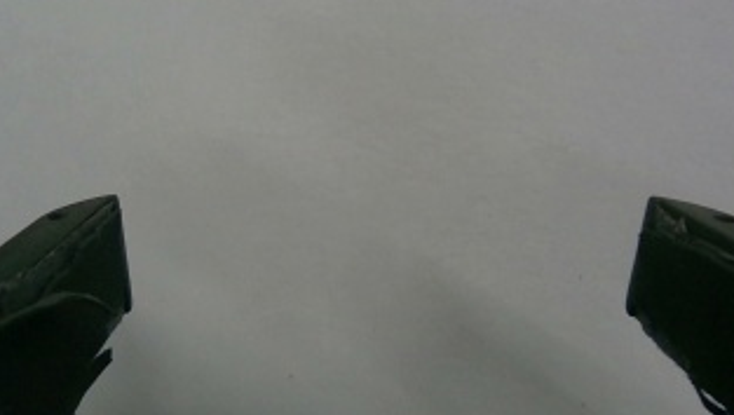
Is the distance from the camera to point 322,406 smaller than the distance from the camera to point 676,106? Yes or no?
yes
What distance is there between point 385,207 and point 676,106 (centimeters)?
Roughly 9.6 centimeters in a straight line.
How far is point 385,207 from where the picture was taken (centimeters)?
That's 15.2 centimeters.
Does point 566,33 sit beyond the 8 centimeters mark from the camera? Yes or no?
yes
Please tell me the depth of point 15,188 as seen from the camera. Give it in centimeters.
15.3 centimeters from the camera.
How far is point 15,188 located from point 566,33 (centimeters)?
roughly 18.5 centimeters
